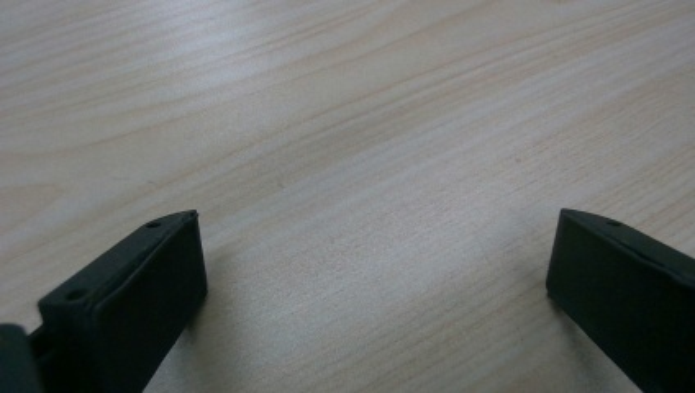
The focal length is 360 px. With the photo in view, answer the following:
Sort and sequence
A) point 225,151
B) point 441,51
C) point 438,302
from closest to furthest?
point 438,302, point 225,151, point 441,51

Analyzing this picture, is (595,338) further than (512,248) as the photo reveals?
No

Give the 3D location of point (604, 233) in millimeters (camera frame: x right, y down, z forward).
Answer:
(51, 7, 70)

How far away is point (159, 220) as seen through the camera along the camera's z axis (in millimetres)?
77

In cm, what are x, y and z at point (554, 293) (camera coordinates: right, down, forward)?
(5.4, 2.5, 9.2)

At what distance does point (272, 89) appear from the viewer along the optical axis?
0.128 meters

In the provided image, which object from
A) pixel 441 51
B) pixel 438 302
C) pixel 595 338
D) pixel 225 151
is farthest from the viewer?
pixel 441 51

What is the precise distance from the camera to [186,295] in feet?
0.248

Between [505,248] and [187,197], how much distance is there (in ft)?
0.314

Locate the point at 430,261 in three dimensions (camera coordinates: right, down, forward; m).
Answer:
(0.023, 0.018, 0.100)

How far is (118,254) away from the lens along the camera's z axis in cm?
6.3

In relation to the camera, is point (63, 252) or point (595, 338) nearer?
point (595, 338)

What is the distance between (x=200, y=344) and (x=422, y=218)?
6.9 centimetres

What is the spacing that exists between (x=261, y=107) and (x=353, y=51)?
43 mm

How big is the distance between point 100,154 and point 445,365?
12.1 centimetres

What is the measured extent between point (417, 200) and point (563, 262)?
42mm

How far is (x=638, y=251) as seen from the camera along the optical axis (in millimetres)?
63

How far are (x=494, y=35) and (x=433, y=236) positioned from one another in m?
0.093

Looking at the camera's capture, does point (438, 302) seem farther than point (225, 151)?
No

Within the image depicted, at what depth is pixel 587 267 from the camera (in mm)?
73

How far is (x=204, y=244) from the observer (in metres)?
0.101

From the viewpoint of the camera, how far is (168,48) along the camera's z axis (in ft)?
0.449

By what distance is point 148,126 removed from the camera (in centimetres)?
12.0
